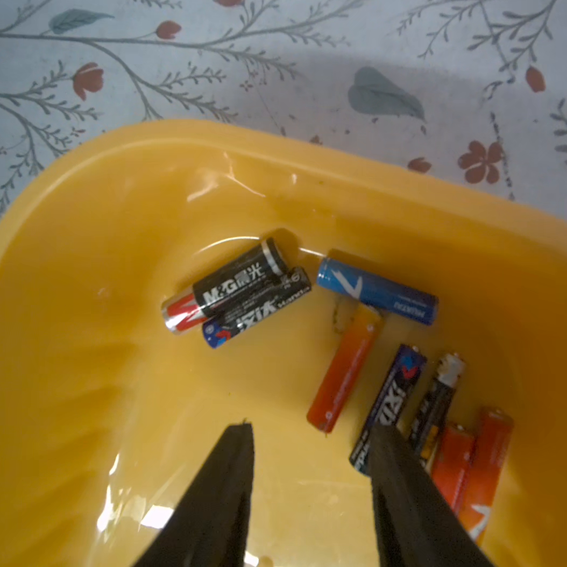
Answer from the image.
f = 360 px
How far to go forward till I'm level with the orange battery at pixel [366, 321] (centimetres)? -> 4.2 centimetres
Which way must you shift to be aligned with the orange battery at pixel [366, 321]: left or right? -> right
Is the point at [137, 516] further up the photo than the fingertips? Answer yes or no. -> no
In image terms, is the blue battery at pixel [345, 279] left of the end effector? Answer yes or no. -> no
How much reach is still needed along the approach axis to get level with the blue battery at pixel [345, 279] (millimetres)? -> 49 millimetres
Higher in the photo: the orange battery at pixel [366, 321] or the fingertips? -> the orange battery at pixel [366, 321]
